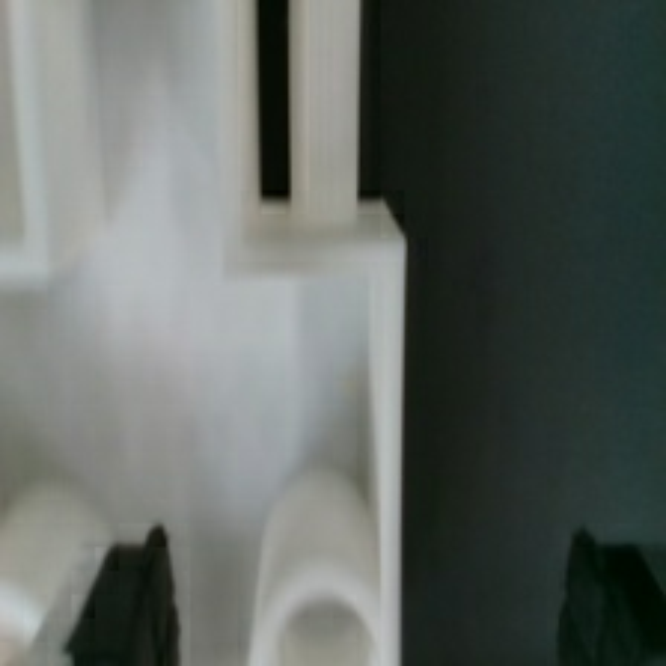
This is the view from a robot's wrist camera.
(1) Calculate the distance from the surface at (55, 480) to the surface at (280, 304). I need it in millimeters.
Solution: ~67 mm
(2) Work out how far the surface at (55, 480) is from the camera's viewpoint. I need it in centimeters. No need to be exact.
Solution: ~13 cm
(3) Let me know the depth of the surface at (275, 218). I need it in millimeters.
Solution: ~118 mm
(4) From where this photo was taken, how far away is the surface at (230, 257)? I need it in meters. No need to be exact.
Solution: ~0.12 m
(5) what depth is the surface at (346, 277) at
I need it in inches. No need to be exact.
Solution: ~5 in
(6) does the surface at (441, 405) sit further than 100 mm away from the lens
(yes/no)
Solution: yes
